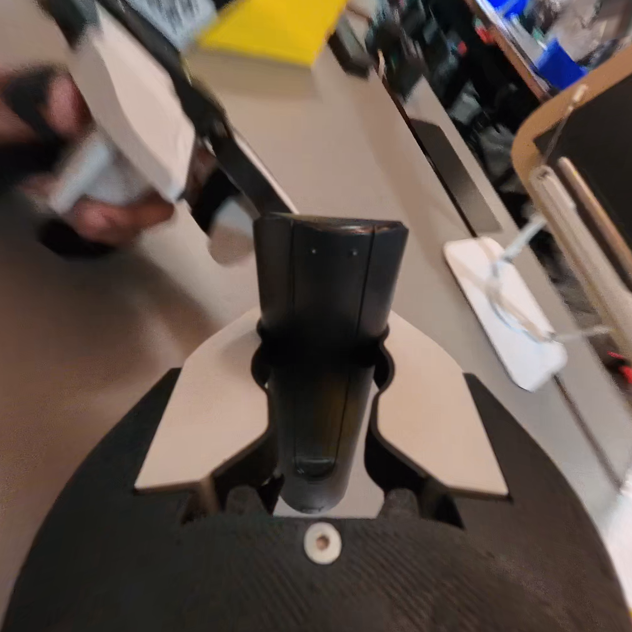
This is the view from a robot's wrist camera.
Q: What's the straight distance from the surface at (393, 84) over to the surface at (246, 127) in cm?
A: 38.3 cm
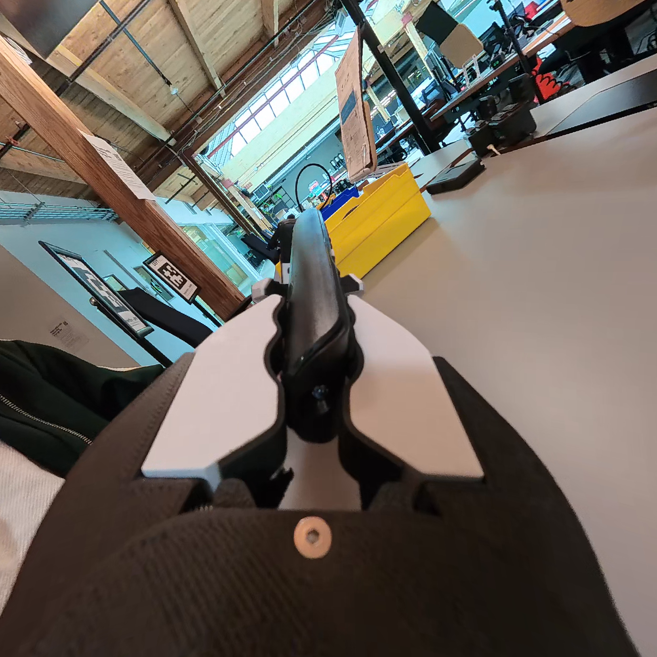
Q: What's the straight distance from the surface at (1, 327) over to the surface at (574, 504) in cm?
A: 475.1 cm
